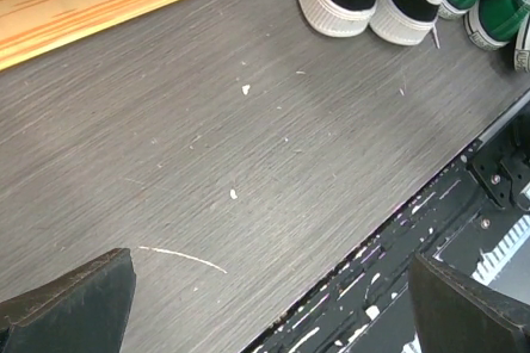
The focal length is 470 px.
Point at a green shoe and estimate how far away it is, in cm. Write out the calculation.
Pixel: (495, 18)
Edge pixels: (474, 5), (518, 31)
Apparent span = √((518 − 474)² + (31 − 5)²) = 51 px
Actual span ≈ 6.1 cm
Depth = focal length × actual span / apparent span = 470 × 6.1 / 51 = 56.2 cm
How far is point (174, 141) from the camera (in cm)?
42.4
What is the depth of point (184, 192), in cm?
41.9
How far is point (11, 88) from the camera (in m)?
0.382
